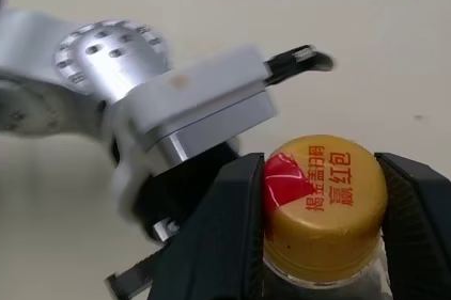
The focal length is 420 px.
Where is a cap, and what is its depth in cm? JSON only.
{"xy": [321, 233], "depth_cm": 7.9}
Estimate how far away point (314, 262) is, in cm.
8.3
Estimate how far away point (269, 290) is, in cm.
9.5
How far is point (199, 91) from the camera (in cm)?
13.1
